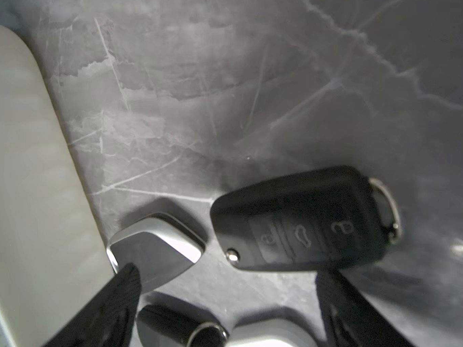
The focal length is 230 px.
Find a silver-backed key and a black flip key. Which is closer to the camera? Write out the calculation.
Silver-backed key: at (156, 250), depth ~ 12.9 cm
Black flip key: at (304, 218), depth ~ 8.3 cm
Comparison: 8.3 < 12.9
Closer to the camera: black flip key
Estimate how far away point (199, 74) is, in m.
0.104
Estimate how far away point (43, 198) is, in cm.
13.9
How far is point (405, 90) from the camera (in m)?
0.072
